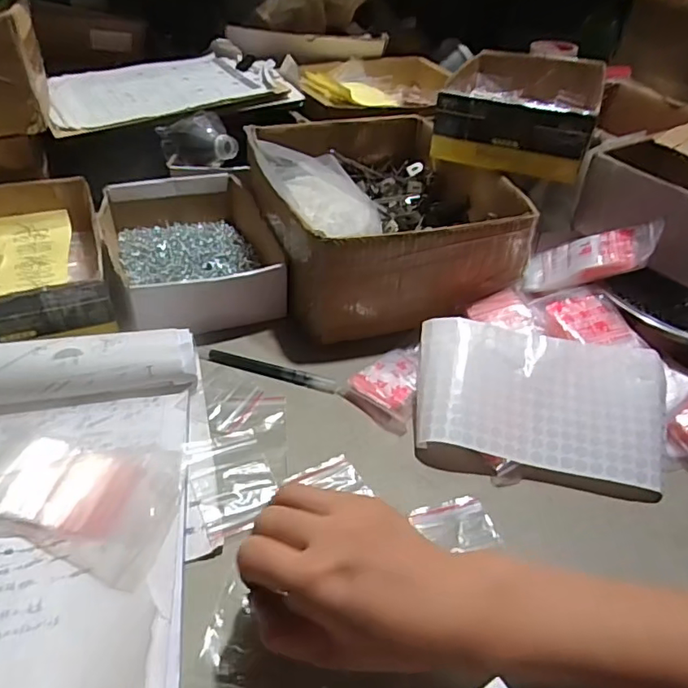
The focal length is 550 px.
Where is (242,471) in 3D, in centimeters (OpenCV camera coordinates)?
(-8.0, 10.1, 43.6)

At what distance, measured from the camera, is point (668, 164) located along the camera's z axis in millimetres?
663

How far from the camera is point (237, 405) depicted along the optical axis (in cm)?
48.5

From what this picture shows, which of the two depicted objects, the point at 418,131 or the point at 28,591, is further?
the point at 418,131

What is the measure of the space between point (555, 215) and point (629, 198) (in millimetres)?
111

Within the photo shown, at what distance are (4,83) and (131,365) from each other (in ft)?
1.287

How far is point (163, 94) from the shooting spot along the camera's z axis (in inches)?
31.62

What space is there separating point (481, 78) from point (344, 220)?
0.463 meters

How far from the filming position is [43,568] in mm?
362

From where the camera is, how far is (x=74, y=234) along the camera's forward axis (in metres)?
0.689

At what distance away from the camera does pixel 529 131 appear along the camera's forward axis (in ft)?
2.070

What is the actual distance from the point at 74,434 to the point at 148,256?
0.914 feet

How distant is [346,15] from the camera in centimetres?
107.4

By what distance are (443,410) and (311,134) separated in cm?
46.7

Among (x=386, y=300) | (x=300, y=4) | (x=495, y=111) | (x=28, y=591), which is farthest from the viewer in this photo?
(x=300, y=4)

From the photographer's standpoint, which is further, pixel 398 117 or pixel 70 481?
pixel 398 117

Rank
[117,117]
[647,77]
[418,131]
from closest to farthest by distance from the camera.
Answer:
1. [117,117]
2. [418,131]
3. [647,77]

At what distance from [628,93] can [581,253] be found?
0.718 m

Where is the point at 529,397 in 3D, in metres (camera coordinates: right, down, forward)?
(0.162, 0.046, 0.479)

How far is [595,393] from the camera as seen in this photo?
47.9cm

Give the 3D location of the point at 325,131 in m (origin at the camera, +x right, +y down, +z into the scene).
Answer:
(-0.025, -0.293, 0.758)

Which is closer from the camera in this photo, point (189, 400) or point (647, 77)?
point (189, 400)

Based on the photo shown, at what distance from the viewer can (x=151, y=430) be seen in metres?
0.451
